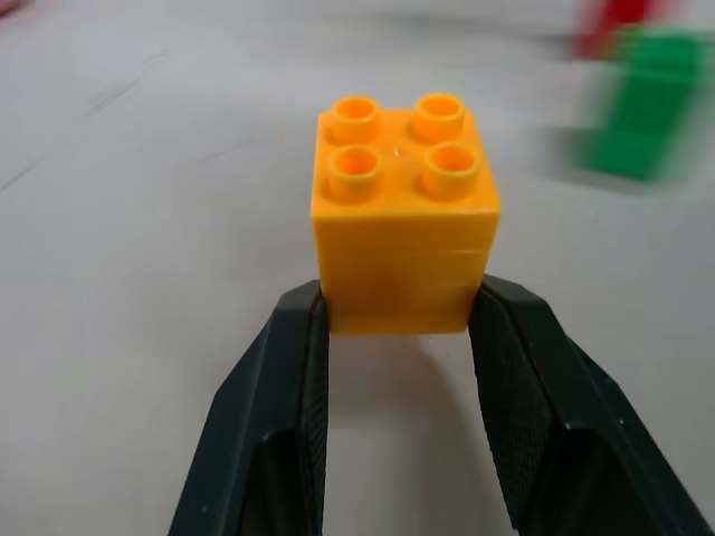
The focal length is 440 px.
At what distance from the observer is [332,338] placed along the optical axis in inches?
4.18

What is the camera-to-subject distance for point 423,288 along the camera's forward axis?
0.282 feet

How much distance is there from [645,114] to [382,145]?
0.104 metres

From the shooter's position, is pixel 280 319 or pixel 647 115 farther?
pixel 647 115

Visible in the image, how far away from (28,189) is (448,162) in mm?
182

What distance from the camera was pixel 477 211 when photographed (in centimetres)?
7.4

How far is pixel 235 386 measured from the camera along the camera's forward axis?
2.59 inches

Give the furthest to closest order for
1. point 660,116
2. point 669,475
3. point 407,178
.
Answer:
1. point 660,116
2. point 407,178
3. point 669,475

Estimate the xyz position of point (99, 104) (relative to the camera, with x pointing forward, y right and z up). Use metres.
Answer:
(0.221, -0.131, 0.085)

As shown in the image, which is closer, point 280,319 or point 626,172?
point 280,319

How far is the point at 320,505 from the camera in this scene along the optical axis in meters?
0.070

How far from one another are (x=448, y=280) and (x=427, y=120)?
0.031m

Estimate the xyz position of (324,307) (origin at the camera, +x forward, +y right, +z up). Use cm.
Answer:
(8.8, -0.7, -0.7)

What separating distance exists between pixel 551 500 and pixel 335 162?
6.3 centimetres

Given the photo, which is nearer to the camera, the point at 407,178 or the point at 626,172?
the point at 407,178

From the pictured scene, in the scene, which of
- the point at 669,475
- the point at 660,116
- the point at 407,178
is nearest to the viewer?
the point at 669,475

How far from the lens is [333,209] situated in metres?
0.076

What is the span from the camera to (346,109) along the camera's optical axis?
9.0cm

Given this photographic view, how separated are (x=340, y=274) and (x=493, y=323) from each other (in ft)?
0.097

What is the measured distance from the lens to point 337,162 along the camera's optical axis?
78 millimetres

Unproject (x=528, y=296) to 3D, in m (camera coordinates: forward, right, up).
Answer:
(0.078, 0.031, -0.005)

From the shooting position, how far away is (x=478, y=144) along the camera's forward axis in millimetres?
84

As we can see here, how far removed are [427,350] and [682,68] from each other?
0.116 m
